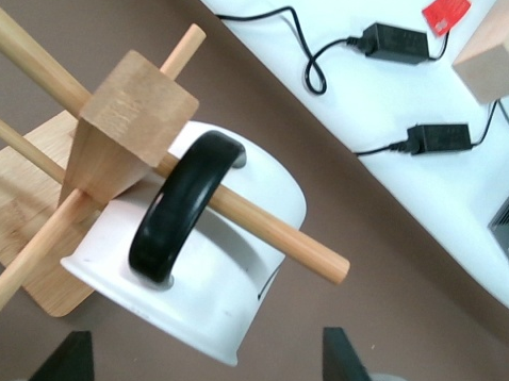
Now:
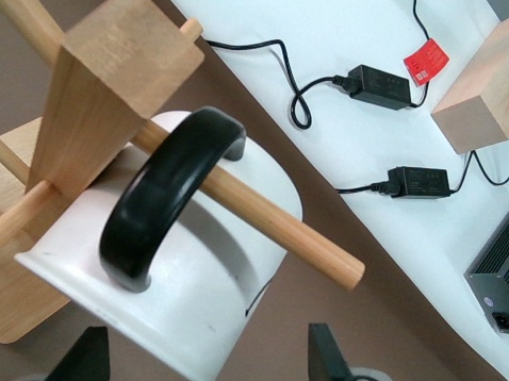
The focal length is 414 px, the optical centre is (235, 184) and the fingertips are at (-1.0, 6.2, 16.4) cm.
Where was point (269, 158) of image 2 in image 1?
[271, 158]
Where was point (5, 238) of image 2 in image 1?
[51, 243]
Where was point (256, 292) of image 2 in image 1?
[266, 278]
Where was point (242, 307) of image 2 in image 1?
[254, 293]
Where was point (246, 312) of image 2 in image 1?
[258, 296]
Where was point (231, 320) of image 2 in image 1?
[244, 305]
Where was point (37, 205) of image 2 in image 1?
[74, 212]
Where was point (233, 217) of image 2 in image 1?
[237, 227]
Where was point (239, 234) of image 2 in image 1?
[246, 235]
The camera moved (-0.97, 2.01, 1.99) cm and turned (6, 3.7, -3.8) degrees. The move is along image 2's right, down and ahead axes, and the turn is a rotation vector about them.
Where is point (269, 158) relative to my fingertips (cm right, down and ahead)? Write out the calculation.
Match in image 1: (271, 158)
Lens distortion: small
With the camera's turn undone = (271, 158) rotated by (-6, -3.7, 3.8) degrees = (244, 203)
Disparity in y = 203 - 158 = 45 px
Pixels from centre = 203 - 184 = 19 px
Depth = (focal length × move down - pixels from centre × move ahead) / disparity = (414 × 2.01 - 19 × 1.99) / 45 = (832.14 - 37.81) / 45 = 794.33 / 45 = 17.7 cm
Right of the camera = (x - centre x) × depth / focal length = (269 - 235) × 17.7 / 414 = 1.5 cm
Down from the camera = (y - centre y) × depth / focal length = (158 - 184) × 17.7 / 414 = -1.1 cm
From the fingertips = (right, down, depth) - fingertips = (1.5, -1.1, 17.7) - (-1.0, 6.2, 16.4) = (2.5, -7.3, 1.3) cm
Would the fingertips close on that exact spot? no
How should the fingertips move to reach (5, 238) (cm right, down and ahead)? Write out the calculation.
Match in image 1: (51, 243)
Lens distortion: small
With the camera's turn undone = (51, 243) rotated by (-6, -3.7, 3.8) degrees = (9, 277)
Disparity in y = 277 - 238 = 39 px
Pixels from centre = 277 - 184 = 93 px
Depth = (focal length × move down - pixels from centre × move ahead) / disparity = (414 × 2.01 - 93 × 1.99) / 39 = (832.14 - 185.07) / 39 = 647.07 / 39 = 16.6 cm
Right of the camera = (x - centre x) × depth / focal length = (5 - 235) × 16.6 / 414 = -9.2 cm
Down from the camera = (y - centre y) × depth / focal length = (238 - 184) × 16.6 / 414 = 2.2 cm
From the fingertips = (right, down, depth) - fingertips = (-9.2, 2.2, 16.6) - (-1.0, 6.2, 16.4) = (-8.2, -4.0, 0.2) cm
Would the fingertips close on that exact spot? no
